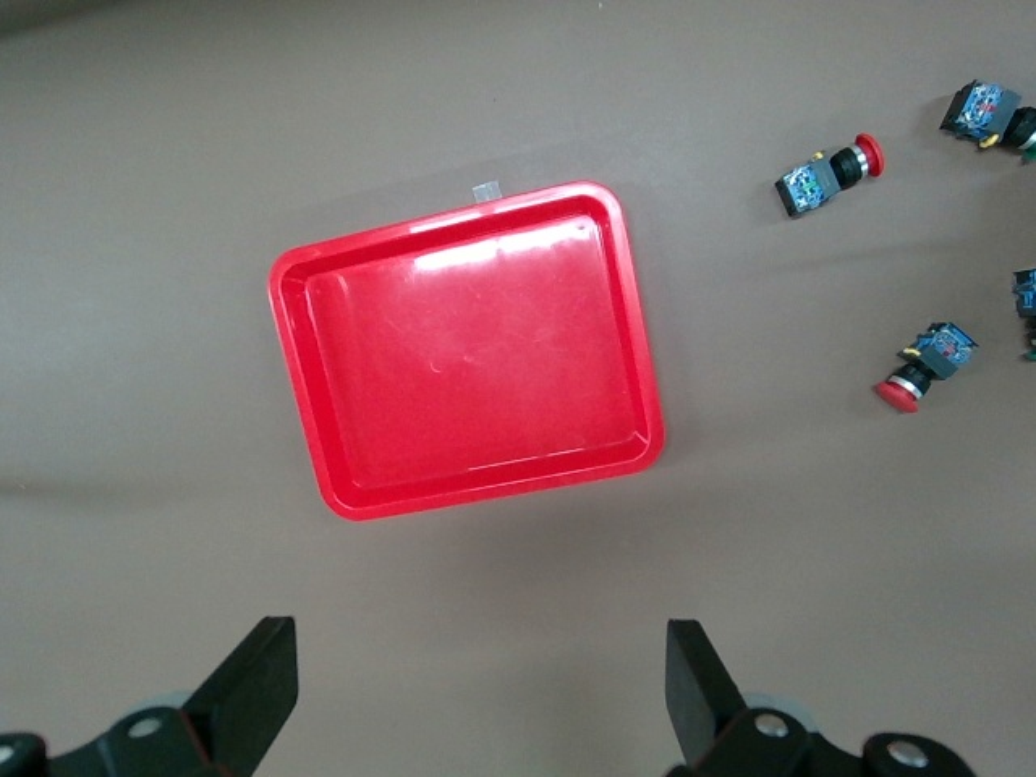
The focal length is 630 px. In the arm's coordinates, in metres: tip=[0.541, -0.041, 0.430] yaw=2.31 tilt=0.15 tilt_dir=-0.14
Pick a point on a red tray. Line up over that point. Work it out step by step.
Red tray: pixel (470, 356)
Spot straight below the gripper: (564, 378)
Error right in the image ≈ -0.089 m
Error up in the image ≈ 0.021 m
Image right, in the arm's axes = (cos(yaw), sin(yaw)) = (cos(2.31), sin(2.31)) = (-0.674, 0.739)
Image up, in the arm's axes = (-sin(yaw), cos(yaw)) = (-0.739, -0.674)
Move = error right × image right + error up × image up = -0.089 × (-0.674, 0.739) + 0.021 × (-0.739, -0.674) = (0.044, -0.080) m
Target = tip + move = (0.541, -0.041) + (0.044, -0.080) = (0.585, -0.121) m
Distance to move = √(0.044² + (-0.080)²) = 0.091 m
Already lined up (within 0.02 m)? 0.091 ≥ 0.02, so no
